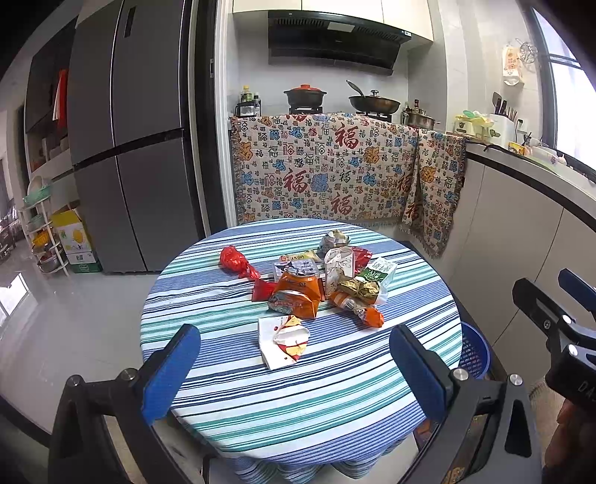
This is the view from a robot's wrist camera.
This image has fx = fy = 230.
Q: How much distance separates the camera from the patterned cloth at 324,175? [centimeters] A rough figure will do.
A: 106 cm
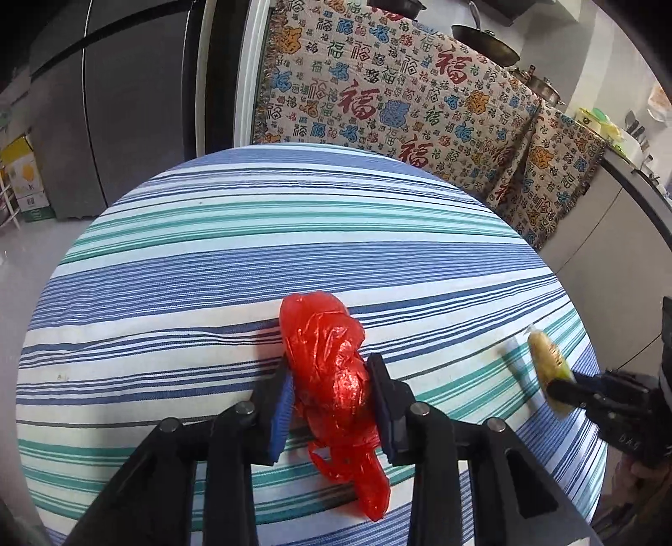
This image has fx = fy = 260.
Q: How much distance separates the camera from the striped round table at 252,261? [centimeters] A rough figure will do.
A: 18 cm
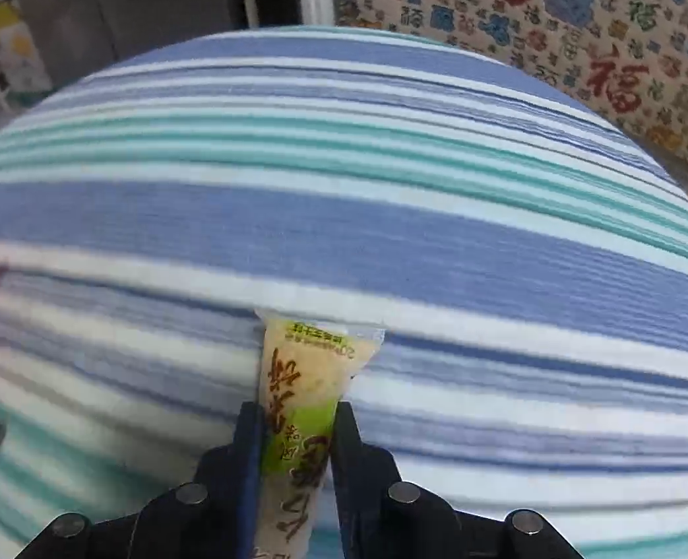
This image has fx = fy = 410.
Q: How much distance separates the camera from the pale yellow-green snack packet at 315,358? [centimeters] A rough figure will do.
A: 12 cm
